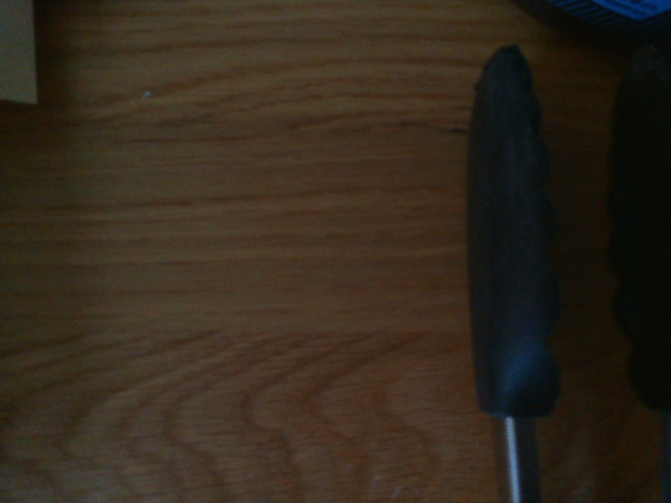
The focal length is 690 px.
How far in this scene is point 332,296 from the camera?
16.0cm

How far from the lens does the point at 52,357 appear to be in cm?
15.5

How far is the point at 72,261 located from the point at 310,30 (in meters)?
0.079

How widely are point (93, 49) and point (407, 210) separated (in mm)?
84

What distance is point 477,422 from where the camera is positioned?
0.156 m

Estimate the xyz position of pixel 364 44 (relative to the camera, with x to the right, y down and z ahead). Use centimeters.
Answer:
(0.7, -5.1, 17.2)

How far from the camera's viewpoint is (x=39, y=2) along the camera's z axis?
0.170 metres

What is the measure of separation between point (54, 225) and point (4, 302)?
2.0 centimetres

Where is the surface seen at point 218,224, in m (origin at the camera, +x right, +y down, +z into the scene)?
(-0.027, -0.006, 0.162)

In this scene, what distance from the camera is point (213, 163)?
165 mm

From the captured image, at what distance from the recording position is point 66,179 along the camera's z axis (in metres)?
0.163

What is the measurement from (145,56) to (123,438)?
0.291ft

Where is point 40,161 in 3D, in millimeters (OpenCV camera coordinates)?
(-68, -21, 163)

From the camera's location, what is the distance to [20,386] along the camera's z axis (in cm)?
15.4

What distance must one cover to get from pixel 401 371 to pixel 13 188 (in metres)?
0.098

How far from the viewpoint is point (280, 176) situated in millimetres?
165

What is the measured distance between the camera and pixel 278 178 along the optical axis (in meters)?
0.165

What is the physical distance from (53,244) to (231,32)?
65mm
